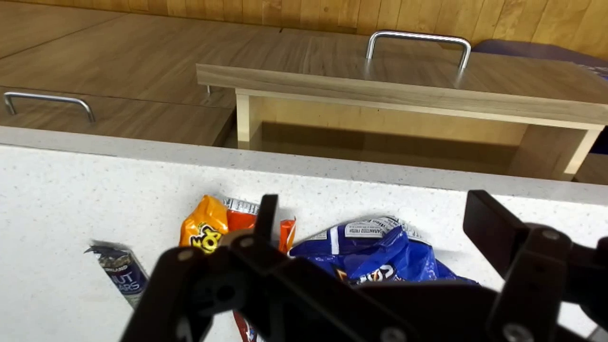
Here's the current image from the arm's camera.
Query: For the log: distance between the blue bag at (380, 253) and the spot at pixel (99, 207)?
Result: 28.4 centimetres
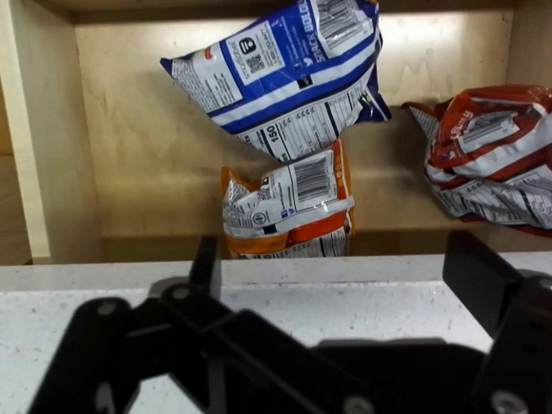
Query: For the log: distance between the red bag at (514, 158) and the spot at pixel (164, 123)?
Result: 25.2 centimetres
